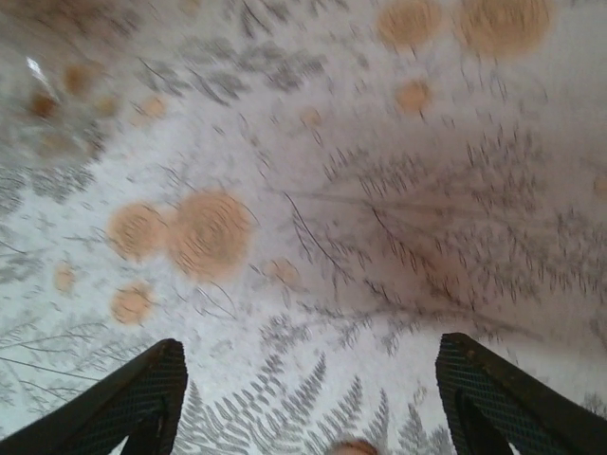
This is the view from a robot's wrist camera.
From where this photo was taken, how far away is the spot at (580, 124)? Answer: 15.7 cm
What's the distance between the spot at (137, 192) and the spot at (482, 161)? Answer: 17.2 cm
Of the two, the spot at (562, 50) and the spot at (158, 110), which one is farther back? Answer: the spot at (158, 110)
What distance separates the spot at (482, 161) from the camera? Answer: 16.4 cm
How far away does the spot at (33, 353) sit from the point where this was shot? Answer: 20.1 cm
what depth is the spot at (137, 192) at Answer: 19.8 cm
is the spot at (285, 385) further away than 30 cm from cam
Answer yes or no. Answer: no
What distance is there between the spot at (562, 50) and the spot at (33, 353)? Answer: 30.4 cm
